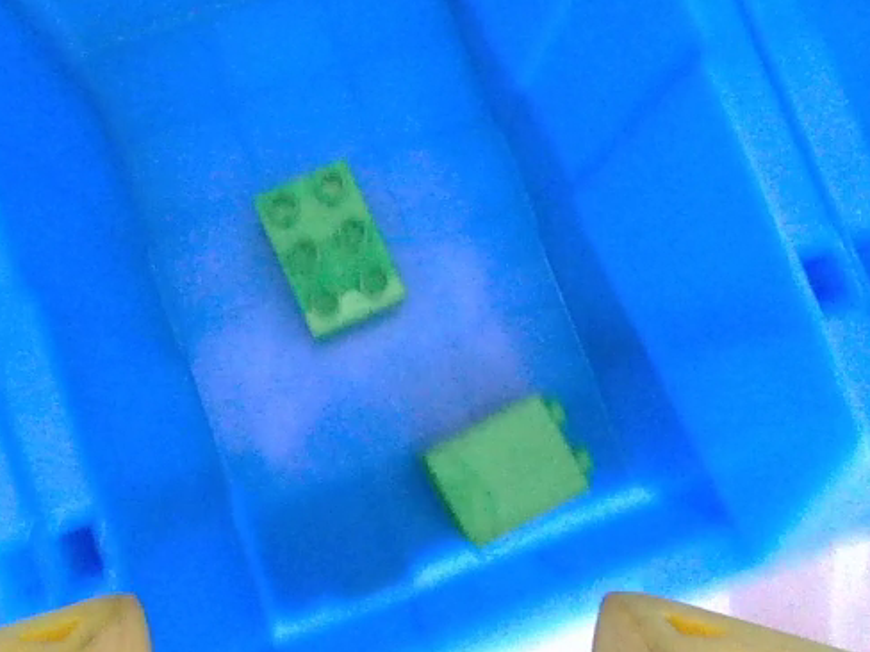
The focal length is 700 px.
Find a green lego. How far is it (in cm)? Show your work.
Position in the image: (320, 228)
Edges: (298, 179), (362, 320)
Apparent size = √((362 − 298)² + (320 − 179)²) = 155 px
Real size ≈ 4.9 cm
Distance = focal length × real size / apparent size = 700 × 4.9 / 155 = 22.1 cm
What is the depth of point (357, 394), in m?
0.232
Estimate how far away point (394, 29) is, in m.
0.241
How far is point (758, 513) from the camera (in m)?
0.164
